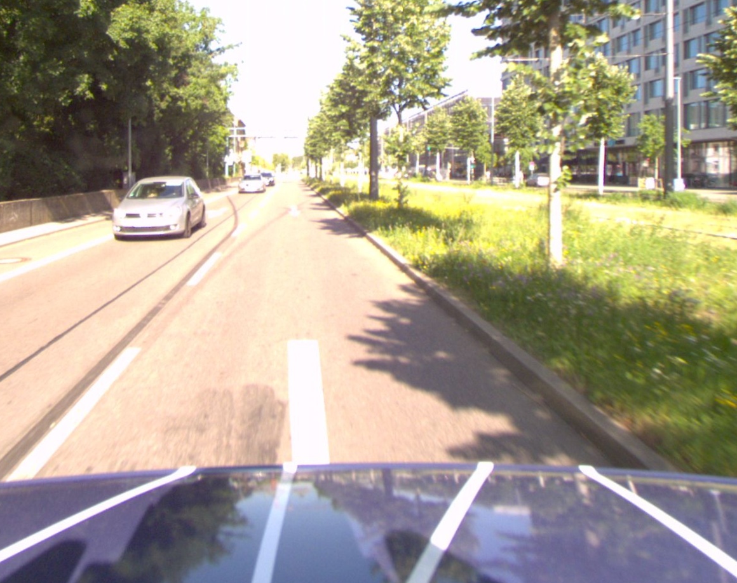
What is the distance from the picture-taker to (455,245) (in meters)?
9.71

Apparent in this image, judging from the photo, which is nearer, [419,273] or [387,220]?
[419,273]

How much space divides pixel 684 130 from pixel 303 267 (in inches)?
2153

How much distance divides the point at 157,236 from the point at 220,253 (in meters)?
2.10

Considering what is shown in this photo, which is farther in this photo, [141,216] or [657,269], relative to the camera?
[141,216]

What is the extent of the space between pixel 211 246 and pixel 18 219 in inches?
242

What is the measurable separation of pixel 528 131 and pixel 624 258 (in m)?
30.7

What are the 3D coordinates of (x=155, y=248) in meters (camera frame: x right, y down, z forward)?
(-4.69, -0.88, 12.17)

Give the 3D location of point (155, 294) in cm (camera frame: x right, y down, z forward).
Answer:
(-304, 5, 797)

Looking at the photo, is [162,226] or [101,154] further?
[101,154]

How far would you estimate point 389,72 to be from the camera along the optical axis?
14.9m

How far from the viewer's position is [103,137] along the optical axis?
24398 mm

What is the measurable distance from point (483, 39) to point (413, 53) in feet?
25.0

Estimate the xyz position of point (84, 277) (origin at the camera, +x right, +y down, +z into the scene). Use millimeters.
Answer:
(-4715, -190, 9122)

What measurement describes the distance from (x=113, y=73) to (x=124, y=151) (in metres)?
7.36

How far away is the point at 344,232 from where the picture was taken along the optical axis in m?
14.7

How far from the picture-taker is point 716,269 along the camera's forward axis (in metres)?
8.44

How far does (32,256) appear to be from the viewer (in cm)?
1128

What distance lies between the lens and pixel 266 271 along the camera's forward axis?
9.61 metres

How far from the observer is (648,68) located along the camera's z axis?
58049 millimetres

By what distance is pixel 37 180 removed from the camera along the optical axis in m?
18.0

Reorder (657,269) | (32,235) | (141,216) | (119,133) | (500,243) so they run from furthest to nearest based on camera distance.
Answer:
(119,133) > (32,235) > (141,216) > (500,243) > (657,269)

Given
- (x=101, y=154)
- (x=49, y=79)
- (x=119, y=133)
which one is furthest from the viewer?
(x=119, y=133)
